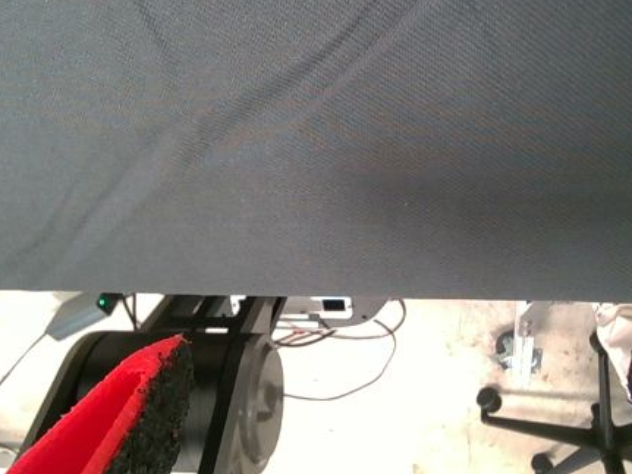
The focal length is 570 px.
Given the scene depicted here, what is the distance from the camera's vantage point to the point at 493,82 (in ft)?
0.427

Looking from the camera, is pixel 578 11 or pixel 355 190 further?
pixel 355 190

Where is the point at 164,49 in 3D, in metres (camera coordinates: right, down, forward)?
(-0.036, -0.045, 0.137)

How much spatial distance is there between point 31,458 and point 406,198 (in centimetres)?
11.0

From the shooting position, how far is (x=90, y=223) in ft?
0.575

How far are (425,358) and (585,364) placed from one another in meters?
0.416

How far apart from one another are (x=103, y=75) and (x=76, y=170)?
3.3cm

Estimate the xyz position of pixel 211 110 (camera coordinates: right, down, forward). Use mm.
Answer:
(-26, -32, 146)

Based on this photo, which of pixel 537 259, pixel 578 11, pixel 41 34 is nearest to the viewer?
pixel 578 11

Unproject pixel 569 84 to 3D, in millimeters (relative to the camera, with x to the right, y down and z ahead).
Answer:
(60, -36, 127)

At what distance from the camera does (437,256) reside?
0.541 feet

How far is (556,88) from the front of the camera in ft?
0.422

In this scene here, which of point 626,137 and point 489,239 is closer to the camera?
point 626,137

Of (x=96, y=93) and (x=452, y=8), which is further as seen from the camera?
(x=96, y=93)

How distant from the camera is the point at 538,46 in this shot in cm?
12.3

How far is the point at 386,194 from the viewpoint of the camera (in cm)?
15.4

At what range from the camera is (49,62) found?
144 mm

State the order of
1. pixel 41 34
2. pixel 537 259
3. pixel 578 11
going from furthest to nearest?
1. pixel 537 259
2. pixel 41 34
3. pixel 578 11

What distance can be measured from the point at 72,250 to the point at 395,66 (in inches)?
4.59

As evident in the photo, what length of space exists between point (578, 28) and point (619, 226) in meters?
0.059

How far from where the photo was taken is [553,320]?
1.341m

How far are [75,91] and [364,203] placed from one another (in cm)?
8.0

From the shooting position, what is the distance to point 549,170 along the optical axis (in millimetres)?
142
